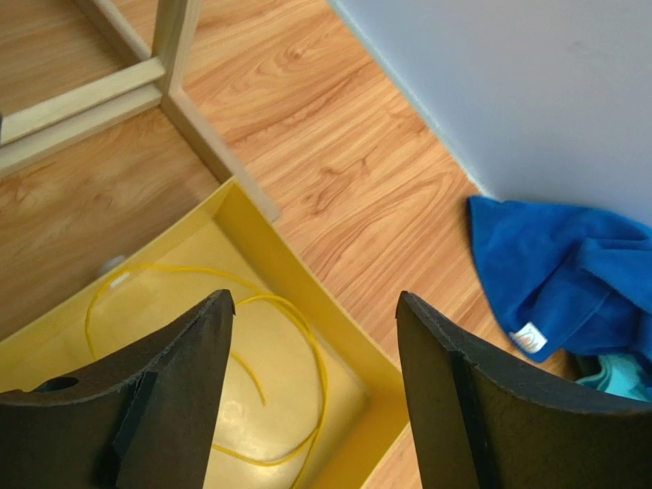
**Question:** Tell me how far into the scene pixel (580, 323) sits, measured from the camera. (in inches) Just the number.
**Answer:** 16

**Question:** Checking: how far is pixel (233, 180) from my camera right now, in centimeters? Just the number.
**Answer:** 29

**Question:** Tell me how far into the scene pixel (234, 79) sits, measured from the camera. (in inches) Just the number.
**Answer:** 15

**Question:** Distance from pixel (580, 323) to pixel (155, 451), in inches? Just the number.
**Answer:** 17

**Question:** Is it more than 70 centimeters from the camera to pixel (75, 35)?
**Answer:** no

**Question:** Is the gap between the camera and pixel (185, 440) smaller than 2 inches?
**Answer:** no

